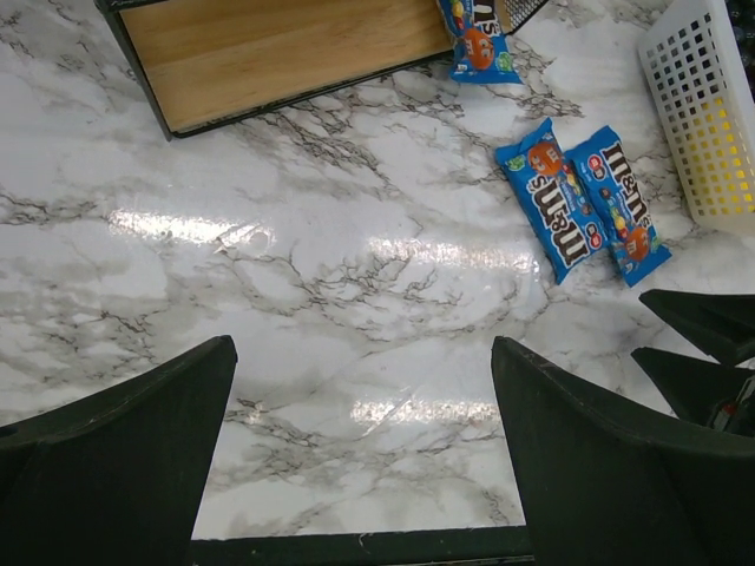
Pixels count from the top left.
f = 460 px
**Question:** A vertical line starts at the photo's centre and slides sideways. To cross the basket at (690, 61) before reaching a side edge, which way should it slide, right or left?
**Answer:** Right

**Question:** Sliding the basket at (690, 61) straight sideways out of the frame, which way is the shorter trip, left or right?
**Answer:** Right

